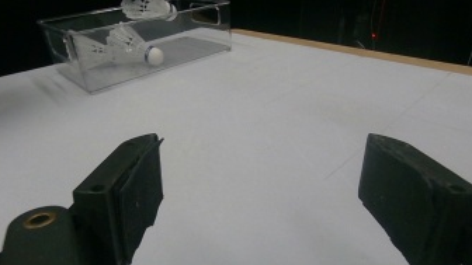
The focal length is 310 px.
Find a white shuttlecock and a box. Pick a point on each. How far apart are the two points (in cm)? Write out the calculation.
White shuttlecock: at (131, 49), depth ≈ 40.3 cm
Box: at (190, 35), depth ≈ 45.2 cm
Difference across the image ≈ 7.9 cm
Depth difference = 45.2 - 40.3 = 4.9 cm
Distance = sqrt(difference across the image^2 + depth difference^2) = sqrt(7.9^2 + 4.9^2) = 9.3 cm
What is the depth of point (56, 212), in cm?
6.7
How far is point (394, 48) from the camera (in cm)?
165.5
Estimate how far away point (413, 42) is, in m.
1.546
